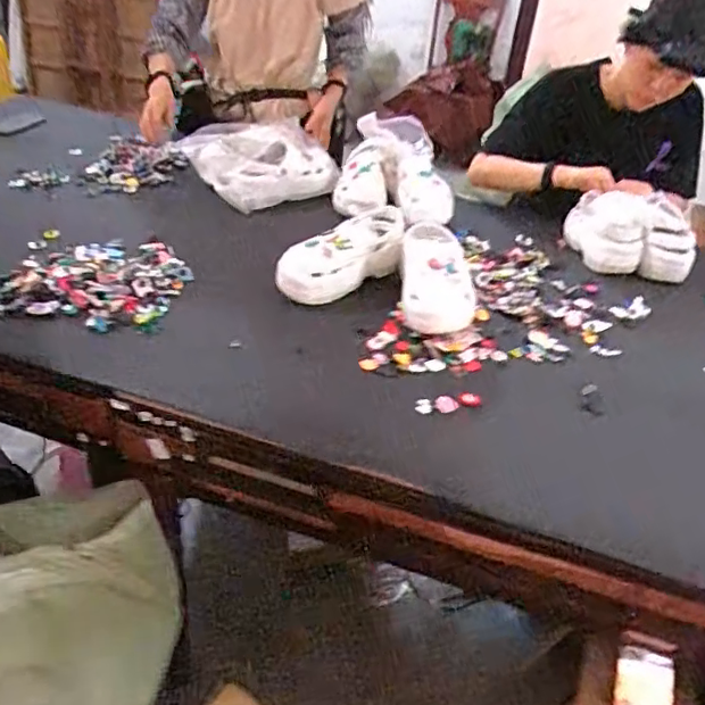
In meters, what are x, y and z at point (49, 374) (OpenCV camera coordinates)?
(-0.433, 0.032, 0.939)

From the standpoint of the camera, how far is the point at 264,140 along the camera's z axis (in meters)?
1.51

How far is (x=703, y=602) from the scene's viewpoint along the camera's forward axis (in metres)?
0.75

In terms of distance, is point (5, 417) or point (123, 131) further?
point (123, 131)

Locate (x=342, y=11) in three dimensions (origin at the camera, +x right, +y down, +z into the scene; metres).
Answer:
(-0.023, -0.807, 1.558)

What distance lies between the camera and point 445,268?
1.04 m

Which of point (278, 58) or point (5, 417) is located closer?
point (5, 417)

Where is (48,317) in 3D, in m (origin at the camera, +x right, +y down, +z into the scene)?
(-0.486, -0.055, 1.051)

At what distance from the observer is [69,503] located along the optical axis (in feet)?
3.00

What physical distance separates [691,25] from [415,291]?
2.458 feet

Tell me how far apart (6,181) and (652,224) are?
141.9 centimetres

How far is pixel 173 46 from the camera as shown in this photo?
79.32 inches

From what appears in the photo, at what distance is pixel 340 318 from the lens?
109.6 cm

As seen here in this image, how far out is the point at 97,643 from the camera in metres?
0.75

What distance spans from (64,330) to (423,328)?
574 millimetres

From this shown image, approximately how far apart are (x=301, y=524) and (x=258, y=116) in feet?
3.39

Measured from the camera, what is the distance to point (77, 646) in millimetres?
729

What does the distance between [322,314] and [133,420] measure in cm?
36.1

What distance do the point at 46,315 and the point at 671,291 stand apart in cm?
112.7

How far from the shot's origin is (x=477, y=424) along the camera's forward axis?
0.92 m

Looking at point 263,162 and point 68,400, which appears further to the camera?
point 263,162

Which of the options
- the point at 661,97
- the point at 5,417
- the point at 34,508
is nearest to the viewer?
the point at 34,508

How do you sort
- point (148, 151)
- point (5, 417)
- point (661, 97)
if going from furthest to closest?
point (148, 151)
point (661, 97)
point (5, 417)
